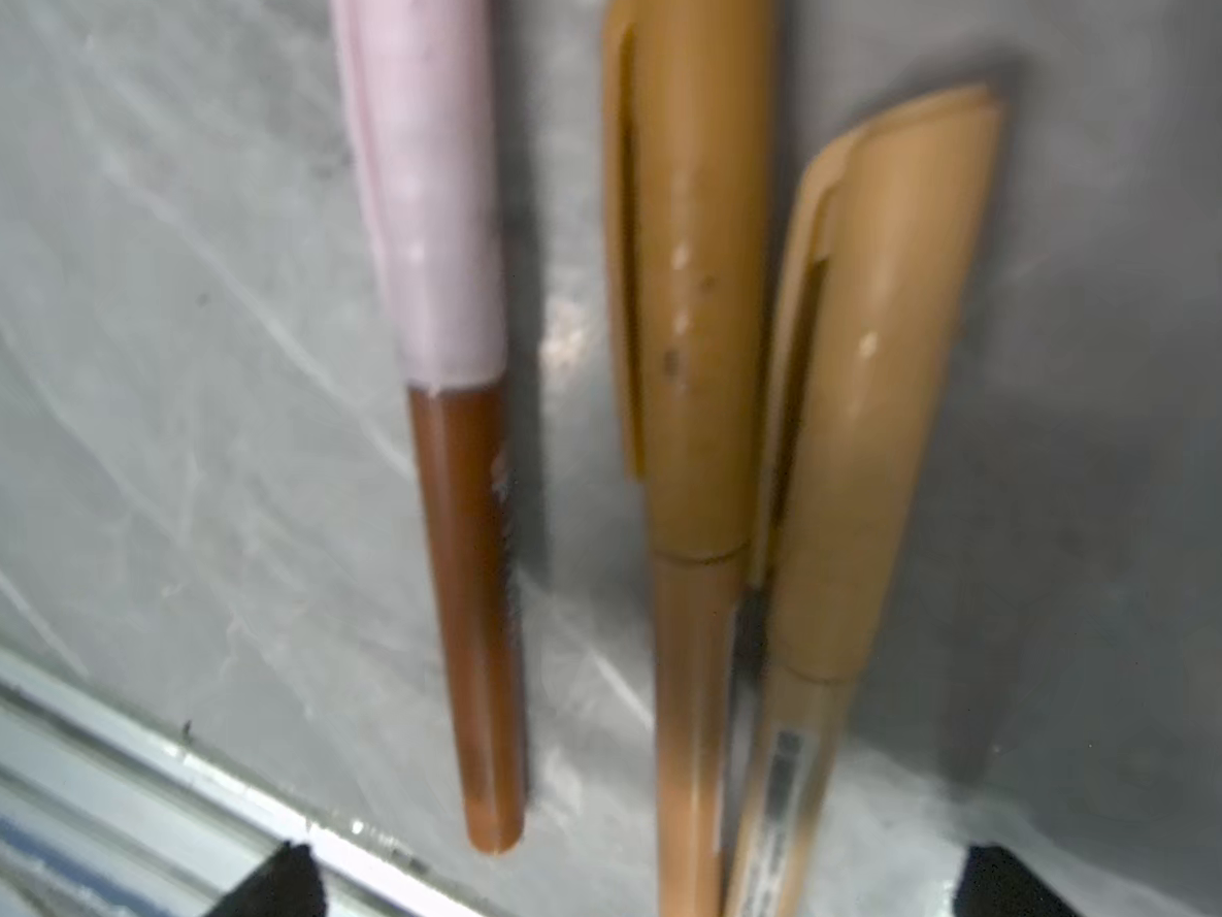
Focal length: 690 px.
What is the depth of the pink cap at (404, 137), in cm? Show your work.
Actual size ~ 1.5 cm
Endpoints: (352, 141), (493, 133)
Apparent size = sqrt((493 - 352)**2 + (141 - 133)**2) = 141 px
Depth = focal length * actual size / apparent size = 690 * 1.5 / 141 = 7.3 cm
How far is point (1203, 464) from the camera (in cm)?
7.4
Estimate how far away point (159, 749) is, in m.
0.145
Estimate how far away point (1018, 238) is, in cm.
7.0
